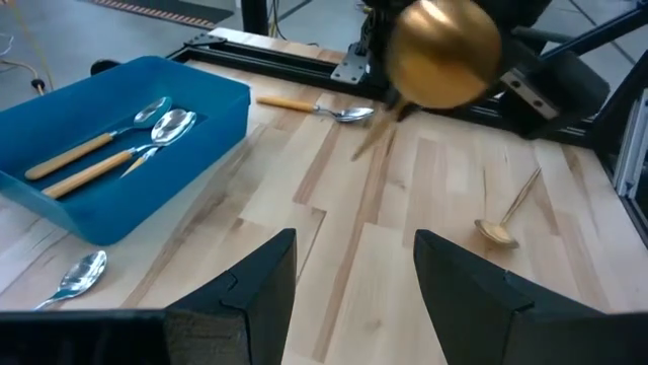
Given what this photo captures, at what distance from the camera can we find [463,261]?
0.263 ft

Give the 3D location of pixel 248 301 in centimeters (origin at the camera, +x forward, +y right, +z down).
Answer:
(6.1, -1.5, 2.2)

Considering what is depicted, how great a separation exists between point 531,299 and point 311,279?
259 millimetres

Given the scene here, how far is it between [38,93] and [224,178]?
237.1 centimetres

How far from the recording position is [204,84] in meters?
0.453

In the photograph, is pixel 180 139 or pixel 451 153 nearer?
pixel 180 139

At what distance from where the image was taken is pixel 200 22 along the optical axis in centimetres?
309.6

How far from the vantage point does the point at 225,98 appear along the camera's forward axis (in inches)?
17.71

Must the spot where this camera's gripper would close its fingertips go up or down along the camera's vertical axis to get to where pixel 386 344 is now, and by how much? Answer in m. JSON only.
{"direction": "down", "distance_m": 0.111}

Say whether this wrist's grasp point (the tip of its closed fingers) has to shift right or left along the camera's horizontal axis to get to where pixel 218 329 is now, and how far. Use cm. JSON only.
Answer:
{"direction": "left", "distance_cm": 2.6}

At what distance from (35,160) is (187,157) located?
18.7 centimetres

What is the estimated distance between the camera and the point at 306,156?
0.440 meters

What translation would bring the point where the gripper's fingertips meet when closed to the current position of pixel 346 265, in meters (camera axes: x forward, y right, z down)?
(0.212, 0.009, 0.059)

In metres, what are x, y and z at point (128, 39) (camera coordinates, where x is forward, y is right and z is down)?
(2.708, -1.660, -1.221)

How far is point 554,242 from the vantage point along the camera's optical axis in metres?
0.366

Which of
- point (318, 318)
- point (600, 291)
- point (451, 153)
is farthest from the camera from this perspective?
point (451, 153)

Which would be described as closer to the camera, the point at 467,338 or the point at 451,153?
the point at 467,338

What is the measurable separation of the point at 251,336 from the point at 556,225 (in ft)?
1.427

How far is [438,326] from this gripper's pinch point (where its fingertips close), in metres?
0.035

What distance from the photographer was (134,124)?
0.451 metres

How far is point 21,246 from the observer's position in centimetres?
30.3

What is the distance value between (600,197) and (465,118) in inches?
8.54

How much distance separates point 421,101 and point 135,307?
10.80 inches

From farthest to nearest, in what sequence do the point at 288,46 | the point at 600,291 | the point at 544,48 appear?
the point at 544,48 > the point at 288,46 > the point at 600,291

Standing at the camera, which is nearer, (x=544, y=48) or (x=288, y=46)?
(x=288, y=46)

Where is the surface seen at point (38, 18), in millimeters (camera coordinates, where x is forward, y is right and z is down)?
(2805, -2484, -1437)

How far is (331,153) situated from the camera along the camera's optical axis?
0.448m
